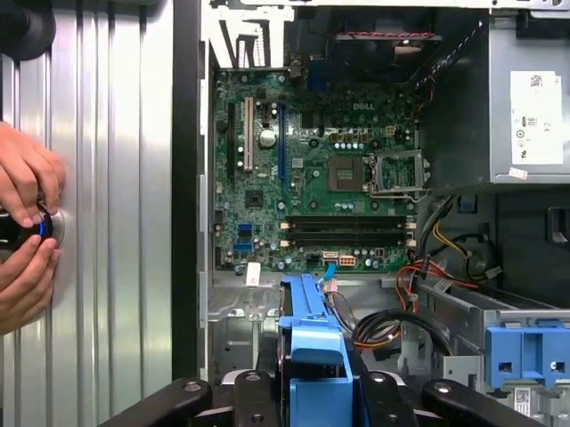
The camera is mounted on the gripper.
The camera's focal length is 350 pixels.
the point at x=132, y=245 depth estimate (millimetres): 443
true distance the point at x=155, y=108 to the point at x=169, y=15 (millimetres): 121
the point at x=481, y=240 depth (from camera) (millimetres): 438
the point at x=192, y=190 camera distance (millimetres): 272
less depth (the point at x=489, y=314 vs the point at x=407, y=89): point at x=489, y=314
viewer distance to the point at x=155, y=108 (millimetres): 443
